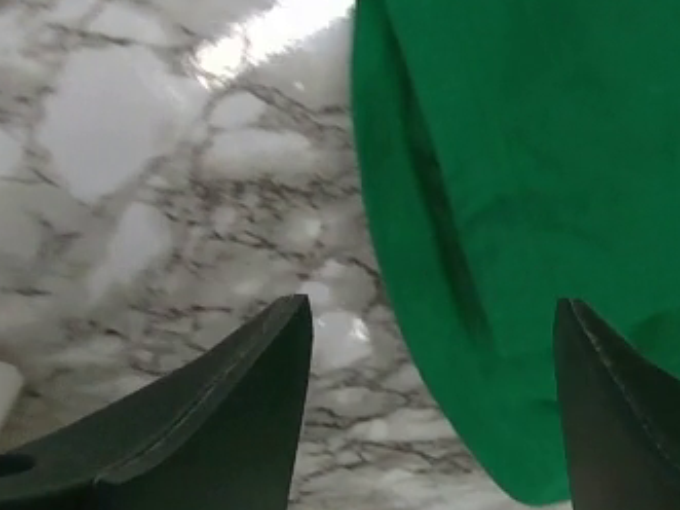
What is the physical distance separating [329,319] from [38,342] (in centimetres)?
10.1

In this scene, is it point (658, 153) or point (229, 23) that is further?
point (229, 23)

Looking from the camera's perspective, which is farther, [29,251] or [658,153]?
[29,251]

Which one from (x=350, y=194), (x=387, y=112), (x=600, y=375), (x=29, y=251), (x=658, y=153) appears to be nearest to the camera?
(x=600, y=375)

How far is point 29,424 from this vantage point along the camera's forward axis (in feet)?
1.010

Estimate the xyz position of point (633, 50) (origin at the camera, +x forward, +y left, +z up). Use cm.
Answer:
(19.9, -7.6, 5.3)

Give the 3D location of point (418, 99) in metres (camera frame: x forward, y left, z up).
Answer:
(0.215, -0.021, 0.042)

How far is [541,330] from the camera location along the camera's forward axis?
0.221 m

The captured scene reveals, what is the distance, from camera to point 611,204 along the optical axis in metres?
0.211

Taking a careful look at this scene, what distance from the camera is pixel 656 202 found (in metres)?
0.208

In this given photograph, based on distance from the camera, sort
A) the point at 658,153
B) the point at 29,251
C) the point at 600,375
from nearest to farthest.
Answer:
the point at 600,375 < the point at 658,153 < the point at 29,251

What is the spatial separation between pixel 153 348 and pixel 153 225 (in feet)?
0.148

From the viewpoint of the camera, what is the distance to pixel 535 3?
0.203 meters

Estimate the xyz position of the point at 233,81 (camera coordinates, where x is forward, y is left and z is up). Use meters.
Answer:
(0.244, 0.031, 0.052)

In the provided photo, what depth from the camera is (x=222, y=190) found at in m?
0.259

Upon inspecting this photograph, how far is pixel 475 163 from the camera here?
0.217 metres

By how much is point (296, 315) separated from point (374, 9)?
11.5 cm

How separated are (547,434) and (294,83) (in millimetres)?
129

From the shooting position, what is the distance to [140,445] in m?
0.085

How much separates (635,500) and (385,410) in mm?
205

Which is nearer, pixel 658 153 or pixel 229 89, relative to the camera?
pixel 658 153

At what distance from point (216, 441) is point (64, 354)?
21.2cm

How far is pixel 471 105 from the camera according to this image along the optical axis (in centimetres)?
21.3
